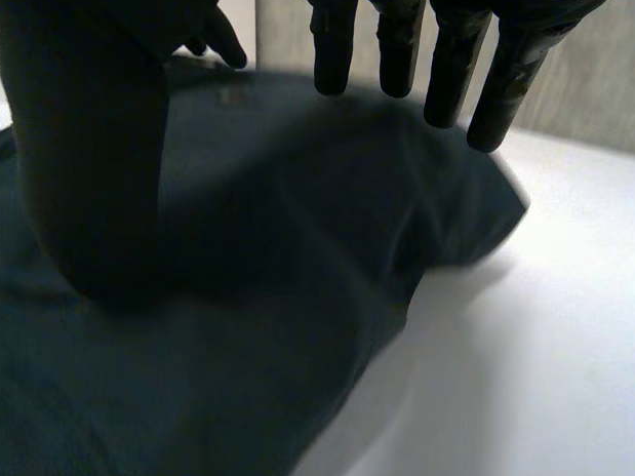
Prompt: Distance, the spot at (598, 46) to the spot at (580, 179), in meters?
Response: about 0.175 m

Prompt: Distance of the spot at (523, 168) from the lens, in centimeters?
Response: about 49.3 cm

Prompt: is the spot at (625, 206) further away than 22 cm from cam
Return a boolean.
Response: true

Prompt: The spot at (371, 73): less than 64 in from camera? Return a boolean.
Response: true

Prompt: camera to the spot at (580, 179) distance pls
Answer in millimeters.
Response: about 468 mm

